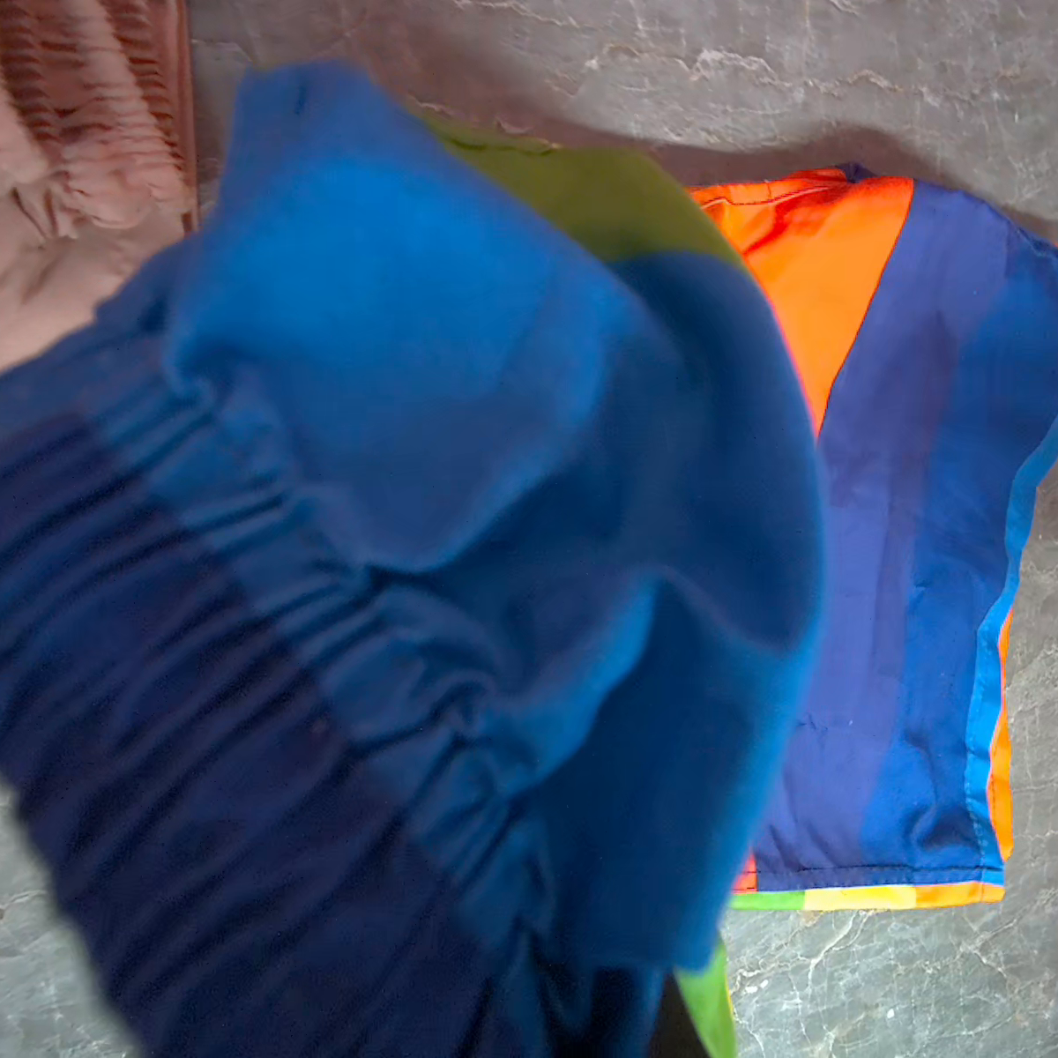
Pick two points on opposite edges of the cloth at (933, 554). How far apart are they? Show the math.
Actual span: about 36.6 cm
Edges: (911, 180), (954, 905)
Span in the image = sqrt((954 - 911)^2 + (905 - 180)^2) = 726 px
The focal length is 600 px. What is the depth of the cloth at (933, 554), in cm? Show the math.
Distance = focal length * actual span / span in the image = 600 * 36.6 / 726 = 30.2 cm
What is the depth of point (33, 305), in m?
0.177
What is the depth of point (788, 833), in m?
0.297
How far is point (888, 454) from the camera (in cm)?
29.6
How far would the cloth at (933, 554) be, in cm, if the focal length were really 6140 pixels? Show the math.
Distance = focal length * actual span / span in the image = 6140 * 36.6 / 726 = 309.5 cm
